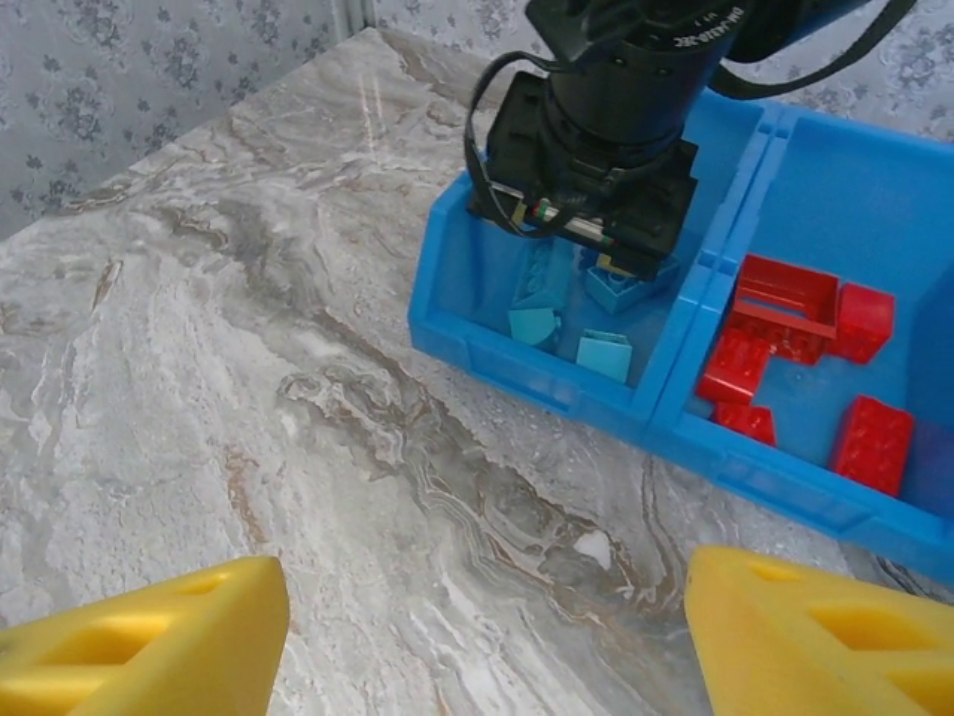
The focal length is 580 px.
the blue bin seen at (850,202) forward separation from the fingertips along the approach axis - 12.8 in.
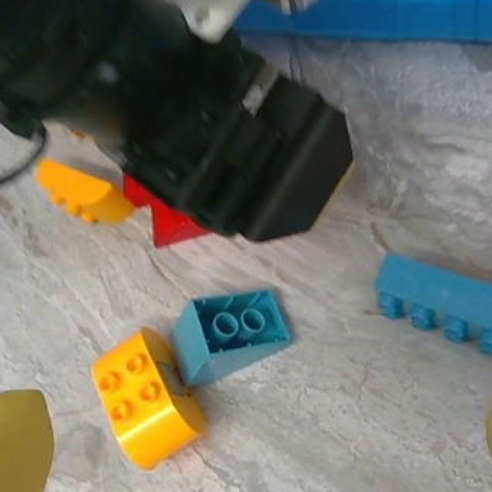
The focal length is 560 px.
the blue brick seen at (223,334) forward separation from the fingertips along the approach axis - 6.0 in.
